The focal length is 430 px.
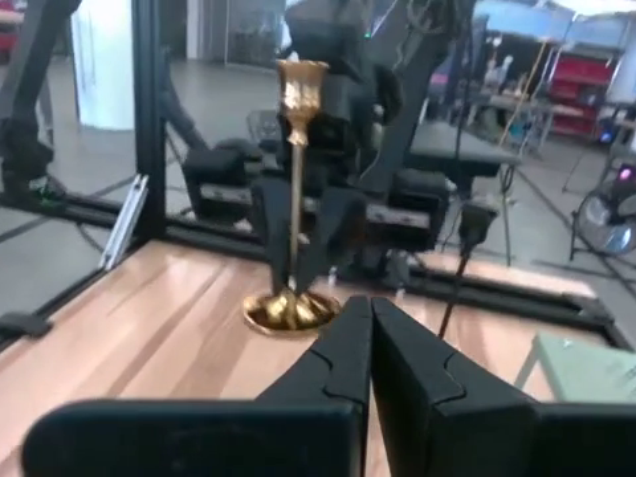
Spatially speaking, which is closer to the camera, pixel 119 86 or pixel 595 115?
pixel 119 86

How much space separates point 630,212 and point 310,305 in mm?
3548

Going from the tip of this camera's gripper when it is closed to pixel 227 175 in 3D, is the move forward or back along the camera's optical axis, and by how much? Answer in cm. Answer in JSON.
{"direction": "forward", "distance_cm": 20.4}

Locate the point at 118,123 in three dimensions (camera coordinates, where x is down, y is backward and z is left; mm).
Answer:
(-1083, -4110, 1885)

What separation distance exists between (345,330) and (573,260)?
10.980ft

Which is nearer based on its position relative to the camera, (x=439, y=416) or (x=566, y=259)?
(x=439, y=416)

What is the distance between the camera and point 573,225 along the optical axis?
3.33m

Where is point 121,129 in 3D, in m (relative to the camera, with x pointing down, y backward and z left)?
(-1.036, -4.122, 1.865)

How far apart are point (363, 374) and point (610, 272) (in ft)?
11.19

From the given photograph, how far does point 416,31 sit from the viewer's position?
0.47 metres

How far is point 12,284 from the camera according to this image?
59.4 centimetres

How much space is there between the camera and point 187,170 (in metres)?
0.32

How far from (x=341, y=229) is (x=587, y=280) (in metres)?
2.94

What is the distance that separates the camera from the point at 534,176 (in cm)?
478.7

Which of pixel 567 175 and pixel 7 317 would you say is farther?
pixel 567 175

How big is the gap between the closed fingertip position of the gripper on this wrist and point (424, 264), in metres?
0.64

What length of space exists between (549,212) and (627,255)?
82.7cm

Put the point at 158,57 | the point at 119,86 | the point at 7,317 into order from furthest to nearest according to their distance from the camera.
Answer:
the point at 119,86, the point at 158,57, the point at 7,317

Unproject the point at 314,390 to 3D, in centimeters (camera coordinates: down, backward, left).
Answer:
(2.2, -6.1, 0.0)

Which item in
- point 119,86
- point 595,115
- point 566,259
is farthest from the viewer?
point 595,115

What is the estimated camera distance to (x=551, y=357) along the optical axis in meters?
0.34

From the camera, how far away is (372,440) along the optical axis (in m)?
0.41

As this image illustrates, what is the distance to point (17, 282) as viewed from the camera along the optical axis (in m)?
0.59

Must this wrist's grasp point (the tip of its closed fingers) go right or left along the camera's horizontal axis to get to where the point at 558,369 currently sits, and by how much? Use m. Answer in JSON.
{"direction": "right", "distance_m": 0.171}

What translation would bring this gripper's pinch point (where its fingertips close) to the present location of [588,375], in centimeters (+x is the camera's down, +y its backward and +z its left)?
(8.6, -21.2, -19.4)

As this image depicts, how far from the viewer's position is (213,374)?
0.46m

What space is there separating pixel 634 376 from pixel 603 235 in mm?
3228
